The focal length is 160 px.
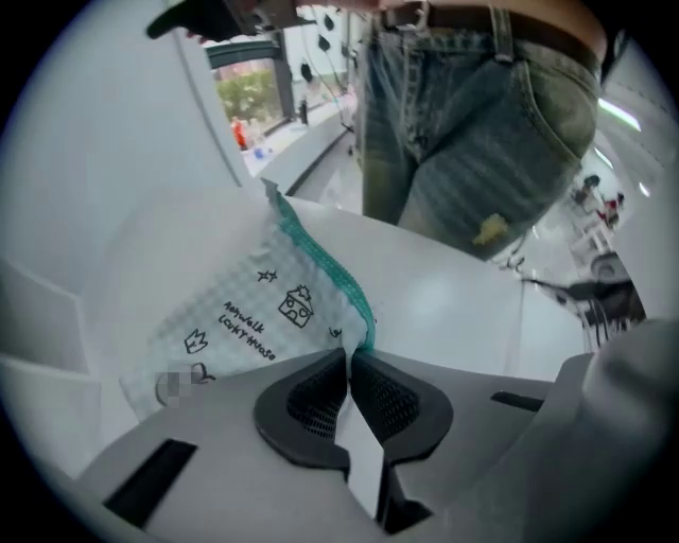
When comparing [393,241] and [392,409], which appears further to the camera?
[393,241]

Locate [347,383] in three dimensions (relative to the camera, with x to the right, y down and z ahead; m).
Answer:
(0.002, 0.079, 0.098)

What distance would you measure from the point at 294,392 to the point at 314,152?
66.79 inches

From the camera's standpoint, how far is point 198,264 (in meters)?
0.134

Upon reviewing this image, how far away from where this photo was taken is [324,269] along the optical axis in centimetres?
12.6

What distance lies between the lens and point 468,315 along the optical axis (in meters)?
0.133

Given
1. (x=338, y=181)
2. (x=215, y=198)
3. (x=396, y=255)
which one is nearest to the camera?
(x=396, y=255)

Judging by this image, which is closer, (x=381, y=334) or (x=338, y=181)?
(x=381, y=334)

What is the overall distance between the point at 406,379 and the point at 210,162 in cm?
89.7

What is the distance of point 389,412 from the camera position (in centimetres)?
6.4

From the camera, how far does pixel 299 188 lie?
1.268 meters

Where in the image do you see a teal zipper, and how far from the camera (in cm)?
(319, 259), 12.6 cm

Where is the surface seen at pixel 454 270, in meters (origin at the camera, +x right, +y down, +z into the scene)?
(0.120, 0.000, 0.155)

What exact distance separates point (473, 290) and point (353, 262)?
13.5 cm

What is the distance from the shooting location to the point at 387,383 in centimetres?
6.8

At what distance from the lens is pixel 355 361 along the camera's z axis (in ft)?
0.313

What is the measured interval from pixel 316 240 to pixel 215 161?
0.790m

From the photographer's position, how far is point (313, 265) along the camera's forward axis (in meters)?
0.128
